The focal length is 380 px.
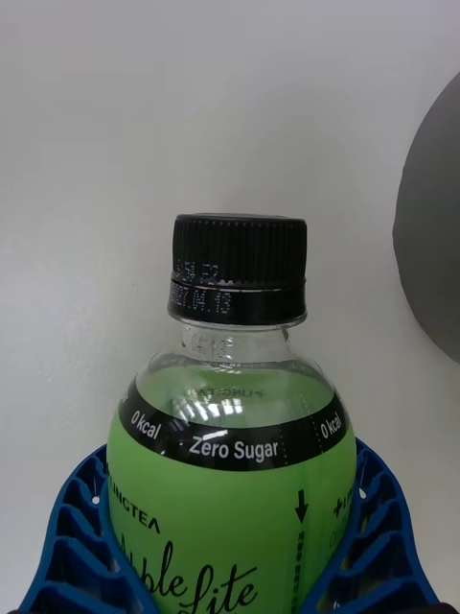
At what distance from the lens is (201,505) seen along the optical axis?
0.265 ft

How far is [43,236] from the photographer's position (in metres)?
0.132

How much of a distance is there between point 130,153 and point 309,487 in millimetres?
120

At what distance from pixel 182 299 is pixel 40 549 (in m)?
0.134

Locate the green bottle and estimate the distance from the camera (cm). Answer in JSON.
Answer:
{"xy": [230, 498], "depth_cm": 8.1}

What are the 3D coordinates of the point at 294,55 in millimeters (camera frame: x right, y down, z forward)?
(24, -94, 138)

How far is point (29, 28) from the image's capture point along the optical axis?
0.120 meters

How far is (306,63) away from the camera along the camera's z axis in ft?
0.457

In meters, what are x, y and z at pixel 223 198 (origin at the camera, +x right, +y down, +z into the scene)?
(-0.002, -0.042, 0.142)

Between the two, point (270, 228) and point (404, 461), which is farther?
point (404, 461)

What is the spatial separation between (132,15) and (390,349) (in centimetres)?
16.4

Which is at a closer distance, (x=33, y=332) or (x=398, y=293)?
(x=33, y=332)

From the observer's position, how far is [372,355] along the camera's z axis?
16.8cm

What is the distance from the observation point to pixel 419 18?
0.145 metres

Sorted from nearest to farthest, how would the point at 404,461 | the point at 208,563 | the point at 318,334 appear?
the point at 208,563 → the point at 318,334 → the point at 404,461

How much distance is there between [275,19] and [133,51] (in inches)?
2.07

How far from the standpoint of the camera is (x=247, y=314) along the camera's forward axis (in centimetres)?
9.0

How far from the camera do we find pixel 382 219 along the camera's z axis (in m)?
0.157
